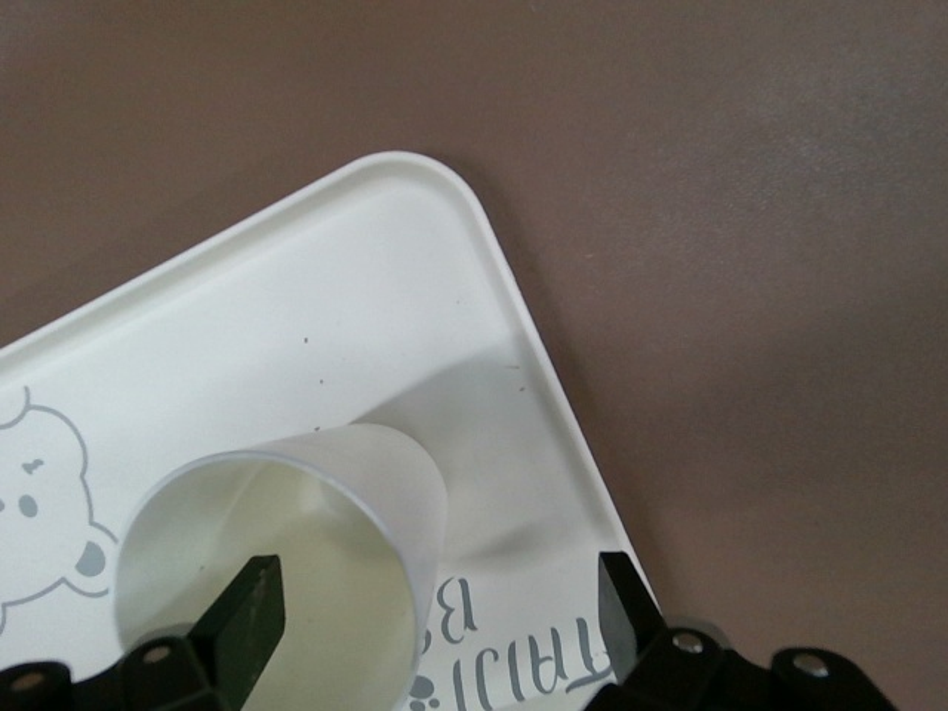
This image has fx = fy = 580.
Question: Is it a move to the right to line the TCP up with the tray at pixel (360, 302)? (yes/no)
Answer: No

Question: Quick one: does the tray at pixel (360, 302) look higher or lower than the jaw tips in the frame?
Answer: Higher

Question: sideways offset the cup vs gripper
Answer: Left by 4.1 centimeters

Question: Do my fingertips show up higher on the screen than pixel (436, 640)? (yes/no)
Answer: Yes

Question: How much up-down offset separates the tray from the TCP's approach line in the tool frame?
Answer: Up by 7.4 centimeters

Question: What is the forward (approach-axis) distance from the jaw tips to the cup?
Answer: 4.2 centimeters

